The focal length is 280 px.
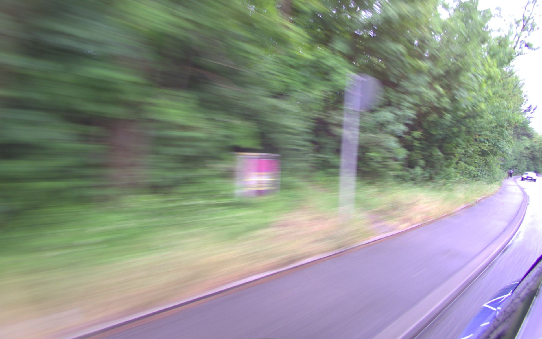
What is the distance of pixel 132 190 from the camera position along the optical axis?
4132mm

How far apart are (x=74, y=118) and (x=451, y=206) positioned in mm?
8898

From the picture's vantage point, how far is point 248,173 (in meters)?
5.52

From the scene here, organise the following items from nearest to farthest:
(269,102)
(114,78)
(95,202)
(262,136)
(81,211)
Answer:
(114,78) → (81,211) → (95,202) → (269,102) → (262,136)

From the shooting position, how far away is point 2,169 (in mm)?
2698

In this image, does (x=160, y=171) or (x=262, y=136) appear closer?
(x=160, y=171)

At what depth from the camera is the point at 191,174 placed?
470cm

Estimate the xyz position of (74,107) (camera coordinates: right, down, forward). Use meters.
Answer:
(-2.46, -0.73, 3.58)

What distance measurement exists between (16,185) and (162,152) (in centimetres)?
175

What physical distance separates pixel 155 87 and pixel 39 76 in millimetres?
1384

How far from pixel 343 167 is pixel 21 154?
861cm

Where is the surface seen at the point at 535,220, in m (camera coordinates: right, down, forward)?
(7.74, 1.50, 8.08)

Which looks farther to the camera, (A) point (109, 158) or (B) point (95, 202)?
(B) point (95, 202)

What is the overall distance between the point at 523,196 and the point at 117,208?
17122mm

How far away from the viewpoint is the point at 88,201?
12.8 feet

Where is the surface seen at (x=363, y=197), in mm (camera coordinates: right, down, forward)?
(2391, 750, 6969)

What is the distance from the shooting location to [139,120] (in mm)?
4003

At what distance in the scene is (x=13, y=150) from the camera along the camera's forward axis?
3.36 meters

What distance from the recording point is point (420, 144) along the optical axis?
1050 cm

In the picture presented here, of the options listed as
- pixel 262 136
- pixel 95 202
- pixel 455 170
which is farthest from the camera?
pixel 455 170

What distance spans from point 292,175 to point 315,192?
0.71 meters

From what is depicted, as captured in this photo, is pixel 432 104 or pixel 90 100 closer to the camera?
pixel 90 100

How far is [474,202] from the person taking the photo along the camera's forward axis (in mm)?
9809
